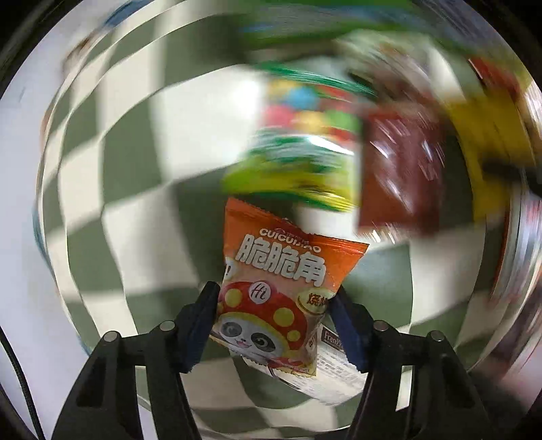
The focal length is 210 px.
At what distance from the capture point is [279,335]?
0.086 meters

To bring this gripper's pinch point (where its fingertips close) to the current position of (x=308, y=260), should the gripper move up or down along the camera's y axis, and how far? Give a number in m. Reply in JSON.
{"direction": "up", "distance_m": 0.020}

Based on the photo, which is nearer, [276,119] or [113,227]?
[276,119]

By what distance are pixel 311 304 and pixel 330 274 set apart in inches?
0.63

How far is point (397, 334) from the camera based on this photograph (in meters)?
0.062

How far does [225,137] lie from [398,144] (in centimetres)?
9.4

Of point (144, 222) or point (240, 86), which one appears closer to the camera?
point (240, 86)

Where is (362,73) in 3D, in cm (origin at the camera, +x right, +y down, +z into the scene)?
(5.2, -8.9, 8.7)

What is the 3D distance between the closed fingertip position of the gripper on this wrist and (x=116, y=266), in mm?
126

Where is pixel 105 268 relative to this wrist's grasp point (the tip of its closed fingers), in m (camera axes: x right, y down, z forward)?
(-0.142, 0.000, 0.004)

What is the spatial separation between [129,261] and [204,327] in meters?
0.095

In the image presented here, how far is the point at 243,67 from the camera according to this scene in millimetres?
94

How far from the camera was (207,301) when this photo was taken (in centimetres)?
8.8

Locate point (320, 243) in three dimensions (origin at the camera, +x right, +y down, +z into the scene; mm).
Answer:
(23, 7, 94)

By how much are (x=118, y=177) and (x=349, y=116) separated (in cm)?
15.1

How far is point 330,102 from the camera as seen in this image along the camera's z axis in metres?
0.095

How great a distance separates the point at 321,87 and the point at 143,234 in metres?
0.144

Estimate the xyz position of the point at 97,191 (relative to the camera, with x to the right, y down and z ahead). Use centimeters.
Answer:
(-13.8, -2.9, 12.1)

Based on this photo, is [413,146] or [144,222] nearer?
[413,146]

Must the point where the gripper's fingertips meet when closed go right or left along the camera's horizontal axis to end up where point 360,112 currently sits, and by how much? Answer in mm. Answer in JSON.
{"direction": "right", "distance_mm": 49}

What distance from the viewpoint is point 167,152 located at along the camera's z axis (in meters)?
0.104

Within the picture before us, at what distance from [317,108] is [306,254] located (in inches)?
2.98

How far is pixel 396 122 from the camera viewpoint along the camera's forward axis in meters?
0.090

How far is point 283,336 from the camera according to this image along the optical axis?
86mm

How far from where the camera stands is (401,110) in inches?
3.47
